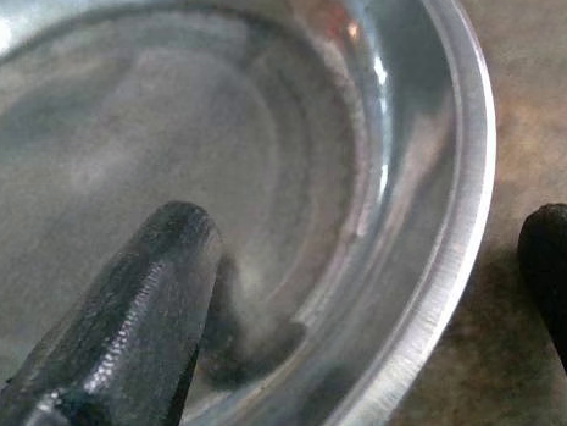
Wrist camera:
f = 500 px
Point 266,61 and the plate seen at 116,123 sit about 4.8cm from each other.
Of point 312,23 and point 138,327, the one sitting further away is point 312,23.
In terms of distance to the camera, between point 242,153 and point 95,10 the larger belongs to point 95,10.
